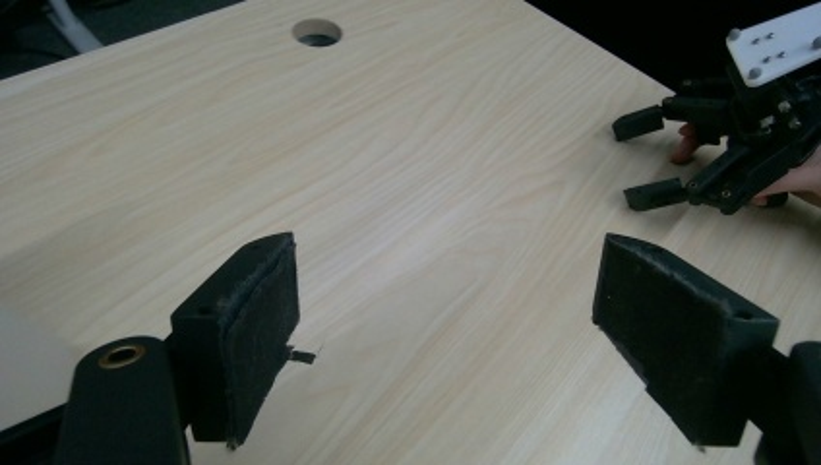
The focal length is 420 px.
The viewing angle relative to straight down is 34°.
